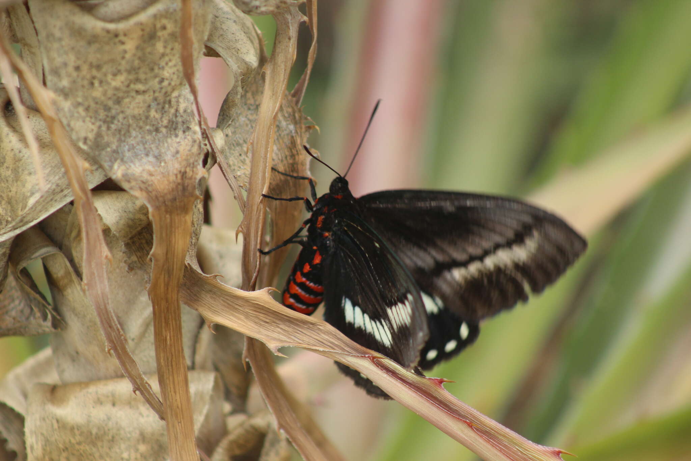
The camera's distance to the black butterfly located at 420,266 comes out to 14.5 cm.
